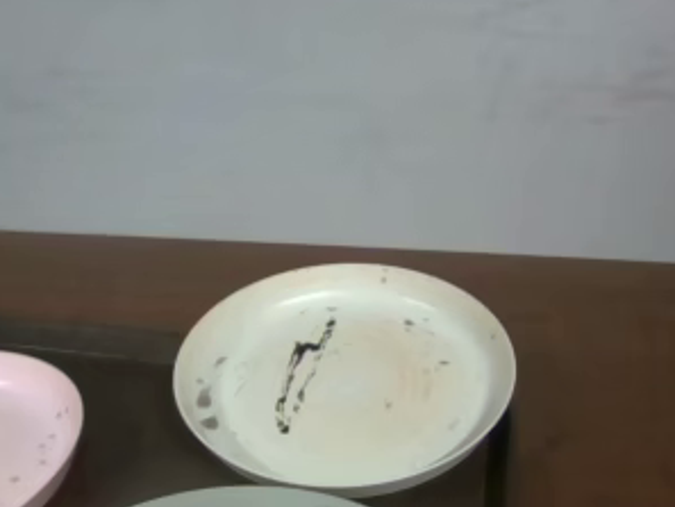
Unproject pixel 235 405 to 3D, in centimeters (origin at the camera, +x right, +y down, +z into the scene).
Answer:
(-5.8, 8.6, 40.8)

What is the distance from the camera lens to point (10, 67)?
0.64 m

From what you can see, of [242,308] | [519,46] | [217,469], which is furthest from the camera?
[519,46]

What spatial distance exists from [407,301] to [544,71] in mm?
221

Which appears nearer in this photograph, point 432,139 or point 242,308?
point 242,308

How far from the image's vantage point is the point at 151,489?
35.6cm

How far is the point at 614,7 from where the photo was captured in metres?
0.55

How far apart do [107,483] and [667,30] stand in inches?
19.06

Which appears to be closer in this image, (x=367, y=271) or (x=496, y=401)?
(x=496, y=401)

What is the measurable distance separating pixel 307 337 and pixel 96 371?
0.446 ft

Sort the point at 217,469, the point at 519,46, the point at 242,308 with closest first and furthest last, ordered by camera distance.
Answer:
the point at 217,469 < the point at 242,308 < the point at 519,46

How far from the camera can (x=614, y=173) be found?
1.939 feet

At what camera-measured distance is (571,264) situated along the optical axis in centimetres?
60.7

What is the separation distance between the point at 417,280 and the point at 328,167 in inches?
7.06

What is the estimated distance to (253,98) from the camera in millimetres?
615

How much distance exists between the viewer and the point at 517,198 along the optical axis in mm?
611

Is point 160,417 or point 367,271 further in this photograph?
point 367,271

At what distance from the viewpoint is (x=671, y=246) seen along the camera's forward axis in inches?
23.78

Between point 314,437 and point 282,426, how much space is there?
0.80 inches

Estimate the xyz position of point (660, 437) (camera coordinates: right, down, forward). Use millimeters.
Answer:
(175, 100, 396)

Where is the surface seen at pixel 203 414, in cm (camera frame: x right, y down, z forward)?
(-7.3, 8.8, 39.4)

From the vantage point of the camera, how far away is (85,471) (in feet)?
1.21

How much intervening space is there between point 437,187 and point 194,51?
0.745 ft
